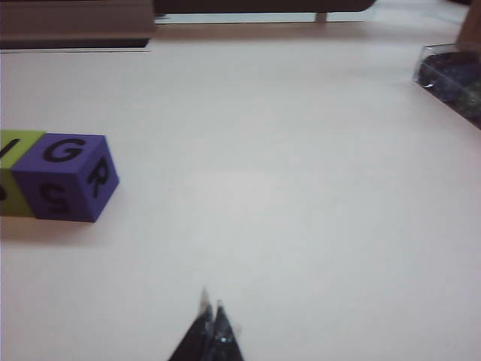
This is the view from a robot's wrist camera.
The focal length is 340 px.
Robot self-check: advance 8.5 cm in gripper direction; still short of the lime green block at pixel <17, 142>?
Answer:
Yes.
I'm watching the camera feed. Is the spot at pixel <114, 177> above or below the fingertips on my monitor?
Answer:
Above.
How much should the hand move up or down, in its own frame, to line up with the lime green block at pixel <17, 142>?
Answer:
Down by 3.6 cm.
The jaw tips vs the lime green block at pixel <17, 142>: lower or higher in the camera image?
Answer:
Lower.
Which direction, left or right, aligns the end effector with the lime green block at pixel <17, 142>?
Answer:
Left.
